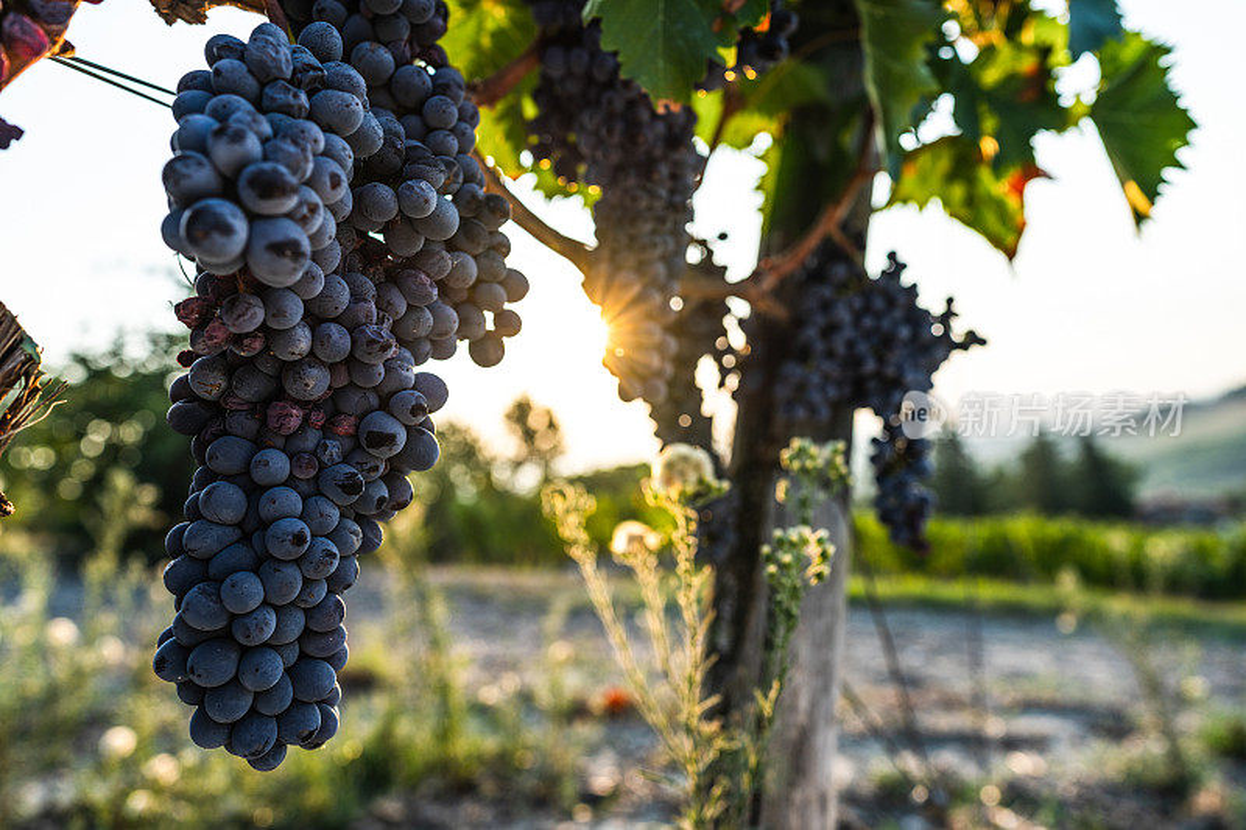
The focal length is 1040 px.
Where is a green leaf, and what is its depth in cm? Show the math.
Position in the image: (1139, 117)
Endpoints: (1131, 33), (1148, 215)
Size in pixels = sqrt((1148 - 1131)**2 + (215 - 33)**2) = 183 px
Real size ~ 10.4 cm
Depth = focal length * real size / size in pixels = 1040 * 10.4 / 183 = 59.1 cm
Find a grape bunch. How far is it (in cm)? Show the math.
Position in the image: (278, 397)
Endpoints: (271, 765), (278, 30)
Size in pixels = sqrt((278 - 271)**2 + (765 - 30)**2) = 735 px
Real size ~ 22.6 cm
Depth = focal length * real size / size in pixels = 1040 * 22.6 / 735 = 32.0 cm
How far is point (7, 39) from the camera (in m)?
0.298
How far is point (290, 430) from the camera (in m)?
0.327
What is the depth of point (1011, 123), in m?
0.589
